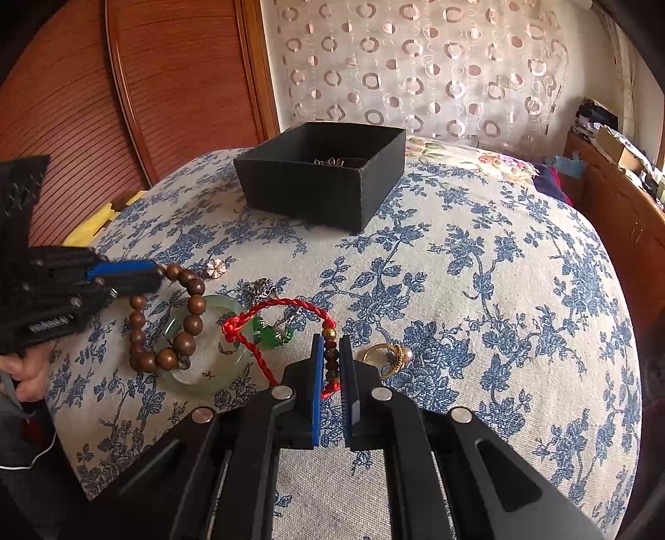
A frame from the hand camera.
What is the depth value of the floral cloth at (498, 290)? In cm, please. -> 15.3
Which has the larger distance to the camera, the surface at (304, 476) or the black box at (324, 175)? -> black box at (324, 175)
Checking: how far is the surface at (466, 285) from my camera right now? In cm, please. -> 16.0
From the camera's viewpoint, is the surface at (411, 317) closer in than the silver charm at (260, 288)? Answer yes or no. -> yes
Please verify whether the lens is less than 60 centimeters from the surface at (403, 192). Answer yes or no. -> yes
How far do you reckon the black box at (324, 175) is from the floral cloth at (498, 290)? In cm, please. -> 15.2
